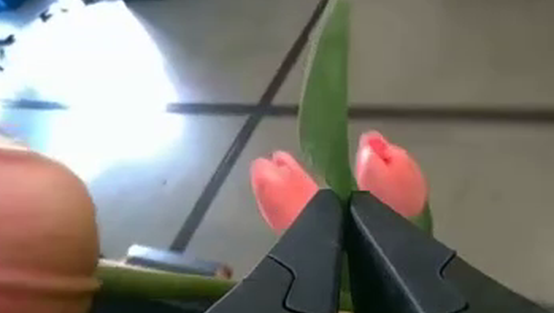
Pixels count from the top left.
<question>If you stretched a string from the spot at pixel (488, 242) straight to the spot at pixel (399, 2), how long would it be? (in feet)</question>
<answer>roughly 4.4 ft</answer>
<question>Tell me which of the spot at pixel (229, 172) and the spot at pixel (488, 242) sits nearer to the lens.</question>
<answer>the spot at pixel (488, 242)</answer>
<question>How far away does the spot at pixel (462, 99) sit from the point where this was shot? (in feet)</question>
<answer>roughly 5.9 ft</answer>
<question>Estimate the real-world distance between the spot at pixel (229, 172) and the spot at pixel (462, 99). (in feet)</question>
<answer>roughly 3.1 ft</answer>
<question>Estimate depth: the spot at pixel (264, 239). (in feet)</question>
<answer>roughly 5.8 ft</answer>
